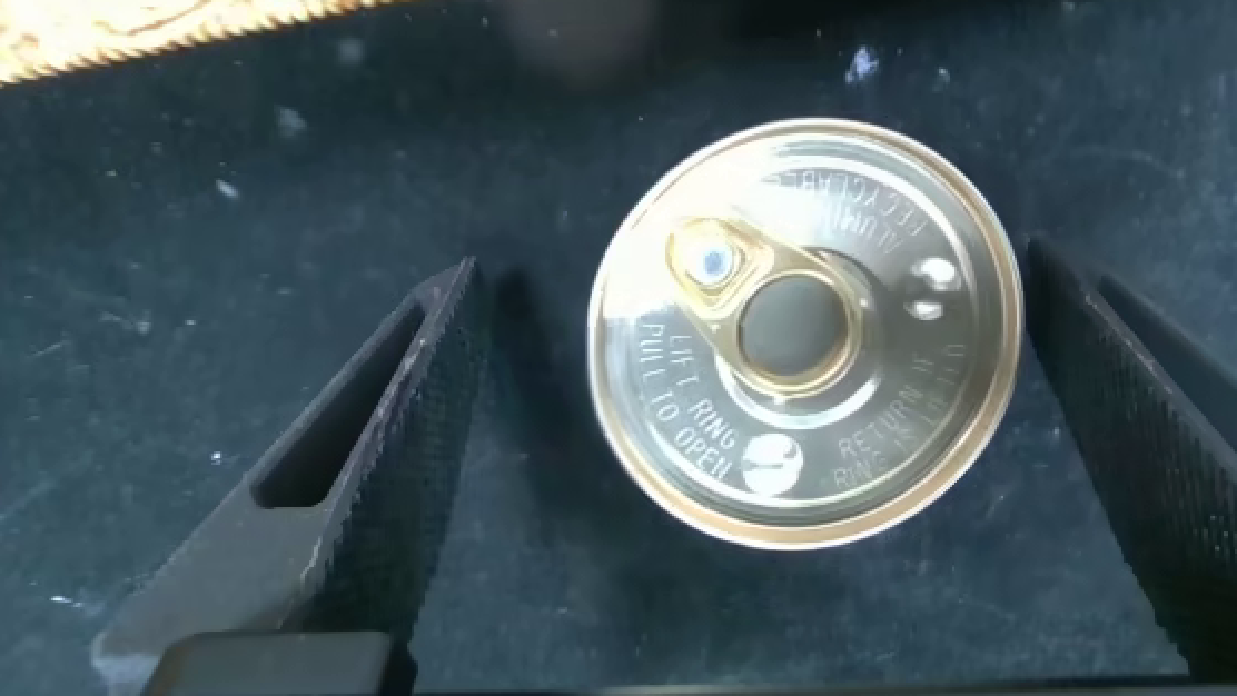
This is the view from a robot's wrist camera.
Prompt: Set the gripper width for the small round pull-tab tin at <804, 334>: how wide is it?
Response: about 6.0 centimetres

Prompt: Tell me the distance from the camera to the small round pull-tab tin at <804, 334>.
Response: about 10.0 centimetres

